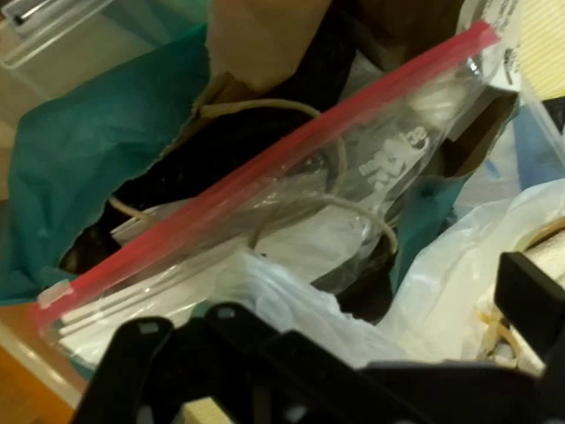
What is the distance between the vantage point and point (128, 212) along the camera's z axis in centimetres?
25.6

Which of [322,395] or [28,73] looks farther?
[28,73]

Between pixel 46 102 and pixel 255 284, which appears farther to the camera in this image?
pixel 46 102

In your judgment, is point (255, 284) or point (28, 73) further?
point (28, 73)

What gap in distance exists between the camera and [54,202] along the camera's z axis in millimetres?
304

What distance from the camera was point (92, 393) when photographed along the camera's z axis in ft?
0.289

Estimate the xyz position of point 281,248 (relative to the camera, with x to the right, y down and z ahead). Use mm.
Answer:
(-1, 19, 222)

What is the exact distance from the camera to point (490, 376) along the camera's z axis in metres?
0.091

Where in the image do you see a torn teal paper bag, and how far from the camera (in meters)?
(95, 135), 0.308 meters

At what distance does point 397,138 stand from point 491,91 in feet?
0.260

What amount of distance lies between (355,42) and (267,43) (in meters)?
0.070

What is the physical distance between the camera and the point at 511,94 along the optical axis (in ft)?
0.863

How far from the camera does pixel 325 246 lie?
22.5 centimetres

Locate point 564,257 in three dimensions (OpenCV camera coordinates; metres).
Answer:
(0.208, 0.033, 0.309)

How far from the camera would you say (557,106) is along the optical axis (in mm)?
528

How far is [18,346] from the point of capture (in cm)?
28.8

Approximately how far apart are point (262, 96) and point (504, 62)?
0.155 m

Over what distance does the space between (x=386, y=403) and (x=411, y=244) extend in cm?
20.3
